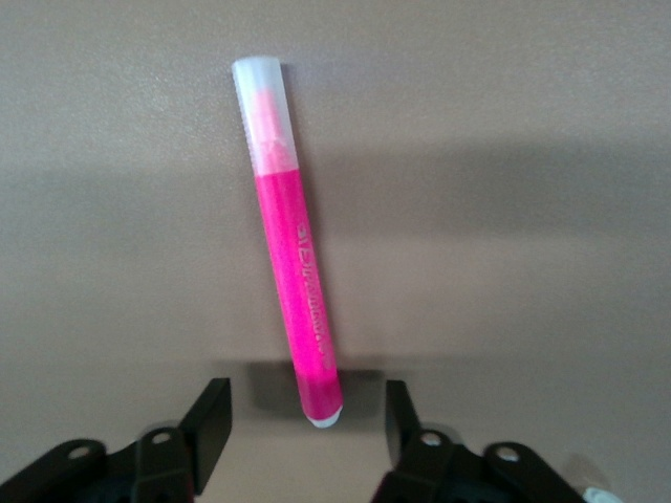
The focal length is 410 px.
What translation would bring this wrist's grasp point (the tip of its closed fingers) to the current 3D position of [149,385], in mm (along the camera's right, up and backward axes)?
(-68, 5, -4)

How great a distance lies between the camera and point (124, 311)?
16.0cm

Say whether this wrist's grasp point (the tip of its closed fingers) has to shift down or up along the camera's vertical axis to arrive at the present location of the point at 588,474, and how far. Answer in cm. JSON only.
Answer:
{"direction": "down", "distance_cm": 3.0}

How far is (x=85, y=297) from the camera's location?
0.159m

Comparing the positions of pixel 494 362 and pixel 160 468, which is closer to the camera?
pixel 160 468

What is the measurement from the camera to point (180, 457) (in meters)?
0.106

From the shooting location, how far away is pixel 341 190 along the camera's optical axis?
0.463 ft

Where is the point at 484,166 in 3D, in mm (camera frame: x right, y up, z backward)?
(49, 29, -135)

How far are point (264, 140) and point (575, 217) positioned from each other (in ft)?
0.353

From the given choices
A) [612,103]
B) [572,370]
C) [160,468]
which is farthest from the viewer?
[572,370]

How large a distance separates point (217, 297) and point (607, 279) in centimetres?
14.2

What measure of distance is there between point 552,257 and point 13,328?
213 mm

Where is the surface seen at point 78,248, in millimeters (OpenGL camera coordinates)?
(-100, 2, -154)

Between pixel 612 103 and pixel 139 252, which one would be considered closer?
pixel 612 103

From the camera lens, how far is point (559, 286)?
144 mm

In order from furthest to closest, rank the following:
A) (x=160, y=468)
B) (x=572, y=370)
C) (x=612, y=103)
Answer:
(x=572, y=370) → (x=612, y=103) → (x=160, y=468)

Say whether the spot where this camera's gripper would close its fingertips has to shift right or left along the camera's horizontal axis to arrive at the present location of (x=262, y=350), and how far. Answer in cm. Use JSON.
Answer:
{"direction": "left", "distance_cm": 1.9}

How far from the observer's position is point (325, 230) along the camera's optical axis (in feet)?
0.476

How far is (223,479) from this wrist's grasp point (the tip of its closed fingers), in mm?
58

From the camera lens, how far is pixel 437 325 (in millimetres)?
151

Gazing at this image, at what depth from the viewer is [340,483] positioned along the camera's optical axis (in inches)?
6.84

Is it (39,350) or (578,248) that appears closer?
(578,248)

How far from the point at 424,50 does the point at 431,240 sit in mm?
62

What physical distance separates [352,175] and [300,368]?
0.072m

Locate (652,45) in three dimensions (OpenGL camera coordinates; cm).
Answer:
(9.5, 6.3, -12.2)

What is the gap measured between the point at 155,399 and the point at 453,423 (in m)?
0.123

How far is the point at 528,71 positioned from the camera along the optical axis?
4.99 inches
